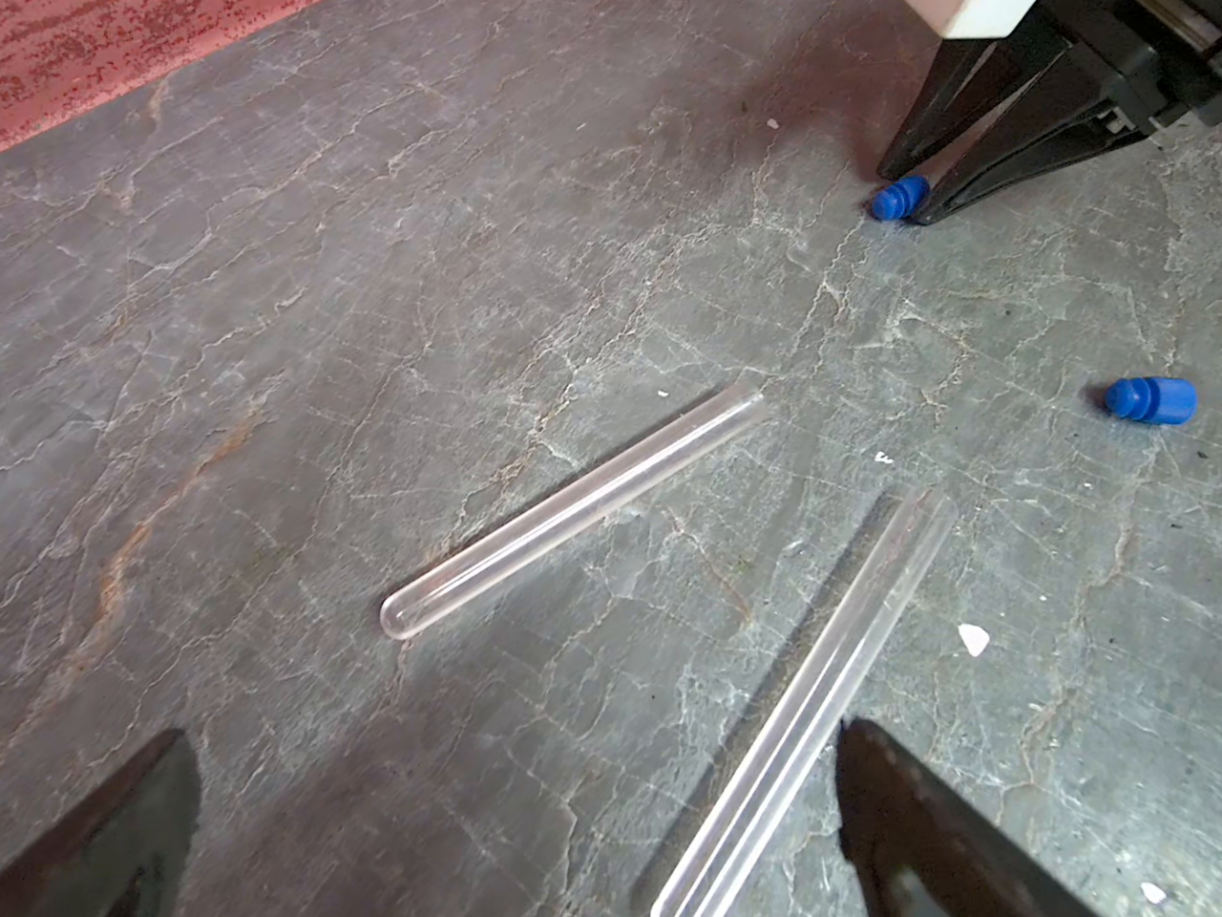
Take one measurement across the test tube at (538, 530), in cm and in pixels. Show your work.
True span ≈ 16.0 cm
Endpoints: (382, 627), (762, 393)
Span in the image = √((762 - 382)² + (627 - 393)²) = 446 px
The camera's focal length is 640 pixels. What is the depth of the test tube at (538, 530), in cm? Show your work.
Distance from the camera = focal length · true span / span in the image = 640 · 16.0 / 446 = 23.0 cm
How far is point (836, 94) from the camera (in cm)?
34.8
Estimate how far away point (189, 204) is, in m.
0.329
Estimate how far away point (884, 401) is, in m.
0.247
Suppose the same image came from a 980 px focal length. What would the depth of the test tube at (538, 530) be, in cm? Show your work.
Distance from the camera = focal length · true span / span in the image = 980 · 16.0 / 446 = 35.2 cm
